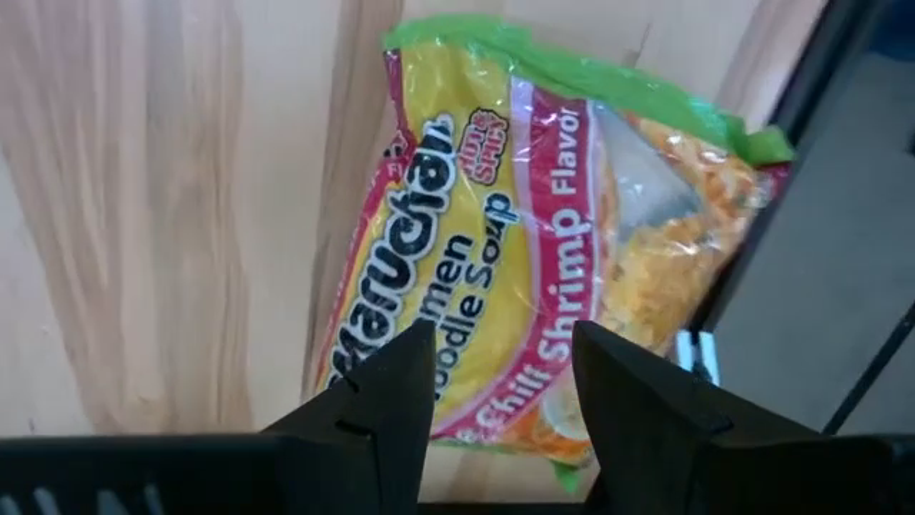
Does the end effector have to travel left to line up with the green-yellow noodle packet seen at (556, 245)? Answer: nope
